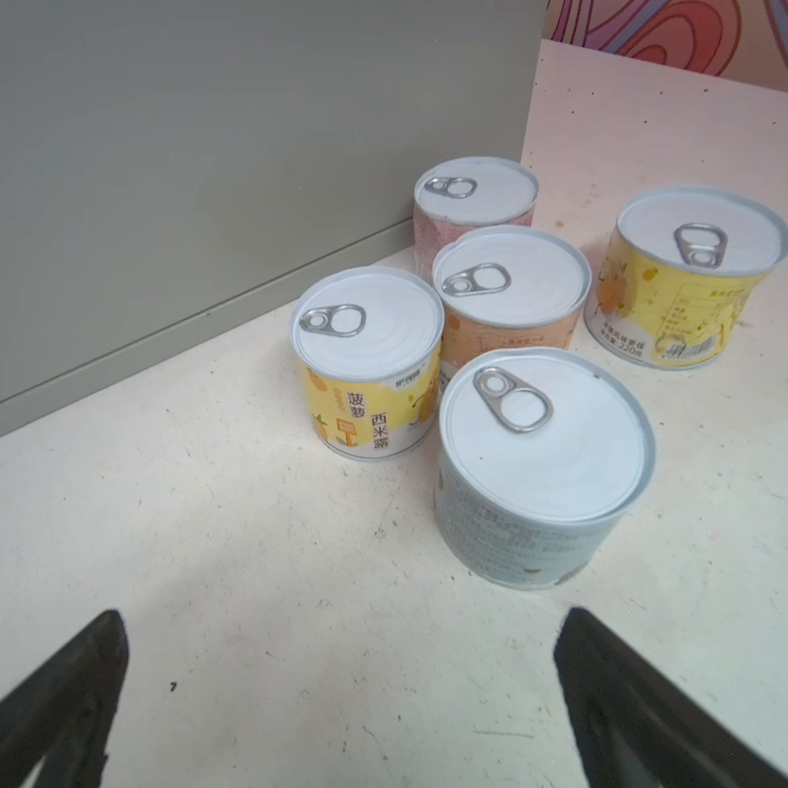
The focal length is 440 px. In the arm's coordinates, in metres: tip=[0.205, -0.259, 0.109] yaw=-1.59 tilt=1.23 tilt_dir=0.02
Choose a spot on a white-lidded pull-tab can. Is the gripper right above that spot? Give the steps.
White-lidded pull-tab can: pixel (549, 447)
Spot straight below the gripper: (362, 726)
Error right in the image ≈ 0.075 m
Error up in the image ≈ 0.067 m
Image right, in the arm's axes = (cos(yaw), sin(yaw)) = (cos(-1.59), sin(-1.59)) = (-0.019, -1.000)
Image up, in the arm's axes = (-sin(yaw), cos(yaw)) = (1.000, -0.019)
Move = error right * image right + error up * image up = 0.075 * (-0.019, -1.000) + 0.067 * (1.000, -0.019) = (0.066, -0.076) m
Goal = tip + move = (0.205, -0.259) + (0.066, -0.076) = (0.271, -0.335) m
Distance to move = sqrt(0.066^2 + (-0.076)^2) = 0.101 m
Lined up (within 0.02 m)? 0.101 >= 0.02, so no
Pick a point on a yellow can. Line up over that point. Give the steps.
Yellow can: pixel (699, 241)
Spot straight below the gripper: (362, 726)
Error right in the image ≈ 0.179 m
Error up in the image ≈ 0.170 m
Image right, in the arm's axes = (cos(yaw), sin(yaw)) = (cos(-1.59), sin(-1.59)) = (-0.019, -1.000)
Image up, in the arm's axes = (-sin(yaw), cos(yaw)) = (1.000, -0.019)
Move = error right * image right + error up * image up = 0.179 * (-0.019, -1.000) + 0.170 * (1.000, -0.019) = (0.167, -0.182) m
Goal = tip + move = (0.205, -0.259) + (0.167, -0.182) = (0.372, -0.441) m
Distance to move = sqrt(0.167^2 + (-0.182)^2) = 0.247 m
Lined up before moving (within 0.02 m)? 0.247 >= 0.02, so no
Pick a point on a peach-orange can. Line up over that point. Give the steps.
Peach-orange can: pixel (510, 274)
Spot straight below the gripper: (362, 726)
Error right in the image ≈ 0.085 m
Error up in the image ≈ 0.163 m
Image right, in the arm's axes = (cos(yaw), sin(yaw)) = (cos(-1.59), sin(-1.59)) = (-0.019, -1.000)
Image up, in the arm's axes = (-sin(yaw), cos(yaw)) = (1.000, -0.019)
Move = error right * image right + error up * image up = 0.085 * (-0.019, -1.000) + 0.163 * (1.000, -0.019) = (0.161, -0.088) m
Goal = tip + move = (0.205, -0.259) + (0.161, -0.088) = (0.366, -0.347) m
Distance to move = sqrt(0.161^2 + (-0.088)^2) = 0.183 m
Lined up before moving (within 0.02 m)? 0.183 >= 0.02, so no
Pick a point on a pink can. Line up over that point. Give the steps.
Pink can: pixel (475, 192)
Spot straight below the gripper: (362, 726)
Error right in the image ≈ 0.083 m
Error up in the image ≈ 0.242 m
Image right, in the arm's axes = (cos(yaw), sin(yaw)) = (cos(-1.59), sin(-1.59)) = (-0.019, -1.000)
Image up, in the arm's axes = (-sin(yaw), cos(yaw)) = (1.000, -0.019)
Move = error right * image right + error up * image up = 0.083 * (-0.019, -1.000) + 0.242 * (1.000, -0.019) = (0.240, -0.088) m
Goal = tip + move = (0.205, -0.259) + (0.240, -0.088) = (0.445, -0.347) m
Distance to move = sqrt(0.240^2 + (-0.088)^2) = 0.256 m
Lined up before moving (within 0.02 m)? 0.256 >= 0.02, so no
